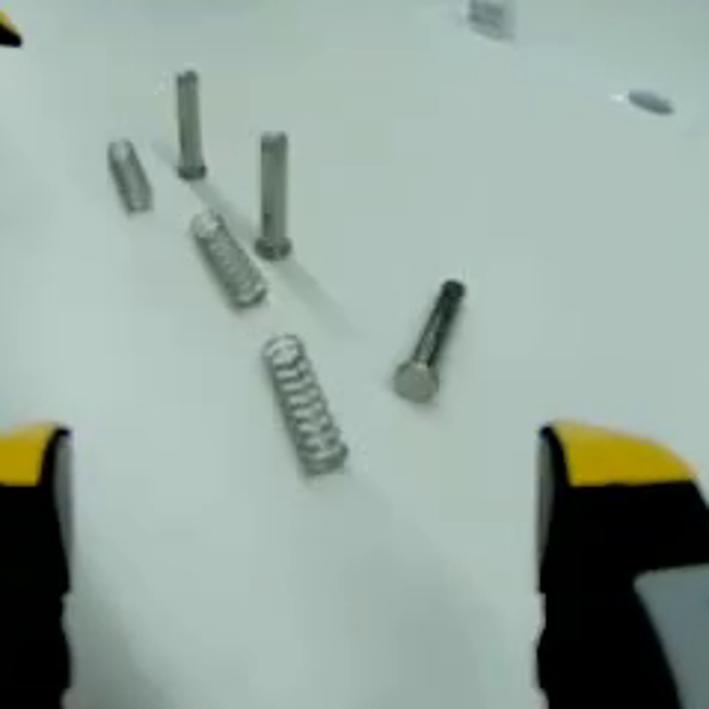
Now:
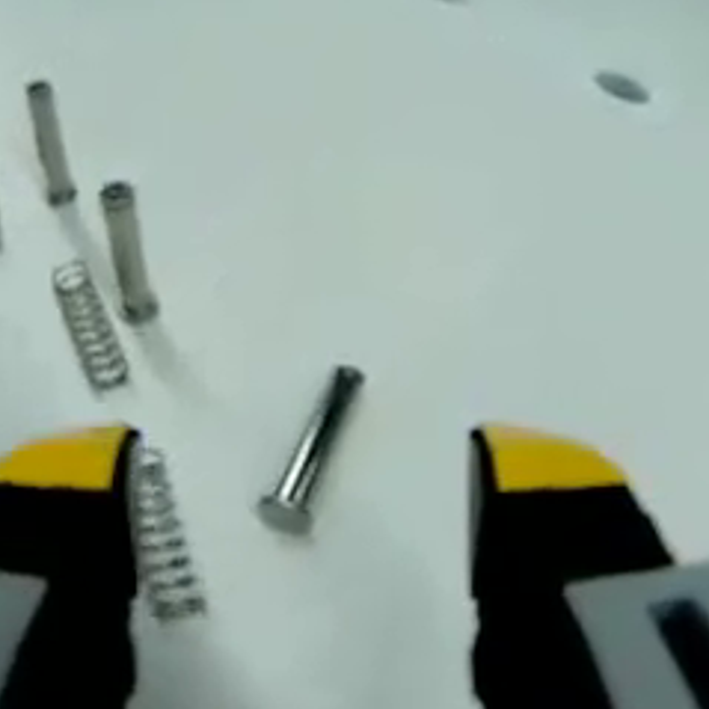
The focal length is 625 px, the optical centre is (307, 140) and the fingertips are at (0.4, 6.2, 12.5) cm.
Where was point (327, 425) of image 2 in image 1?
[445, 320]
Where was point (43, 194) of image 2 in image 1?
[174, 170]
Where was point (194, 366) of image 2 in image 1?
[323, 287]
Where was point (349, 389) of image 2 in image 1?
[455, 299]
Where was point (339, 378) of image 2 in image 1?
[447, 290]
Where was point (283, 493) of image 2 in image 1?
[419, 360]
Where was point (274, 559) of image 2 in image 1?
[407, 419]
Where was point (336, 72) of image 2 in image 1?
[411, 89]
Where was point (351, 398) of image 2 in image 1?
[458, 306]
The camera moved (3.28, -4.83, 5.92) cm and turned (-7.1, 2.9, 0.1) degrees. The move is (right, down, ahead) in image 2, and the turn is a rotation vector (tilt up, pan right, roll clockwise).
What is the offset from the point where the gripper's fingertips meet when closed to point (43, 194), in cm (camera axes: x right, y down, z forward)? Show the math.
Match in image 1: (174, 170)
Lens distortion: noticeable, but triangulation still works here
With the camera's turn undone = (174, 170) rotated by (7.1, -2.9, -0.1) degrees = (140, 93)
Disparity in y = 93 − 194 = -101 px
Pixels from centre = 93 − 140 = -47 px
Depth = (focal length × move down − pixels from centre × move ahead) / disparity = (625 × (-4.83) − (-47) × 5.92) / (-101) = (-3018.75 − (-278.24)) / (-101) = -2740.51 / (-101) = 27.1 cm
Right of the camera ≈ -12.3 cm
Down from the camera ≈ 2.5 cm
From the fingertips = (right, down, depth) − fingertips = (-12.3, 2.5, 27.1) − (0.4, 6.2, 12.5) = (-12.7, -3.7, 14.6) cm
Between the fingers? no
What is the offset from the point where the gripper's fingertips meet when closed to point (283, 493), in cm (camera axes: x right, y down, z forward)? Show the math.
Match in image 1: (419, 360)
Lens distortion: too large to triangulate
Estimated depth ≈ 15.4 cm
Right of the camera ≈ -0.7 cm
Down from the camera ≈ 9.8 cm
From the fingertips = (right, down, depth) − fingertips = (-0.7, 9.8, 15.4) − (0.4, 6.2, 12.5) = (-1.1, 3.6, 2.9) cm
Between the fingers? no
